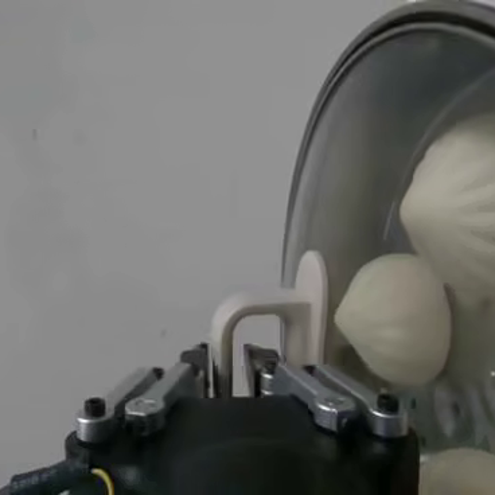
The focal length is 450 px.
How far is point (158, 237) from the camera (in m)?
0.49
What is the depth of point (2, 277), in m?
0.49
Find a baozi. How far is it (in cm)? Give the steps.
Location: (390, 316)
Opposite edges: (358, 272), (443, 367)
Apparent size = sqrt((443 - 358)**2 + (367 - 272)**2) = 127 px
True size ~ 6.7 cm
Distance from the camera = focal length * true size / apparent size = 450 * 6.7 / 127 = 23.7 cm
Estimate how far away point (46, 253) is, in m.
0.49
